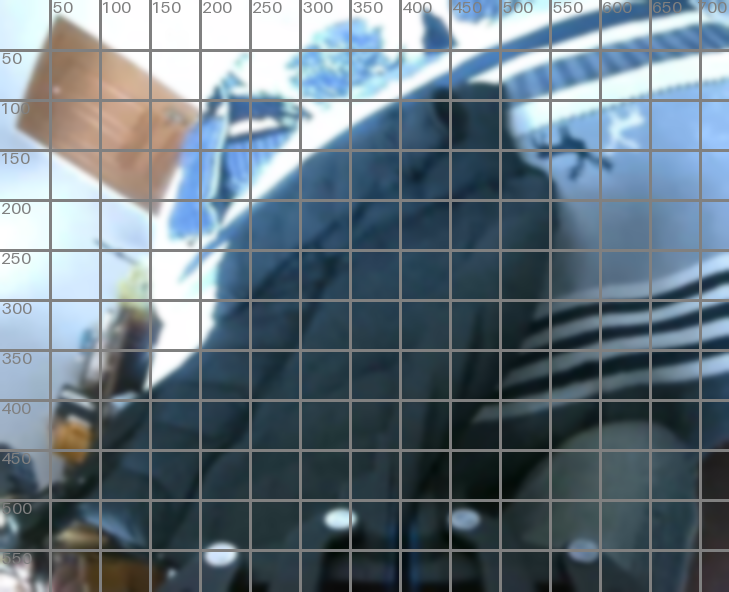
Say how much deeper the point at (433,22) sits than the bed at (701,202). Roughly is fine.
472 millimetres
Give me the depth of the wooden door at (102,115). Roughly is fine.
1908 millimetres
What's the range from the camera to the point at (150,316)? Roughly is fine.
1824 millimetres
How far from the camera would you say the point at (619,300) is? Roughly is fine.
245 millimetres
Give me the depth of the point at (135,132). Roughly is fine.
2063 millimetres
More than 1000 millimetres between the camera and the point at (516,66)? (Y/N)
N
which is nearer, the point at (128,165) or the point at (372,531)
the point at (372,531)
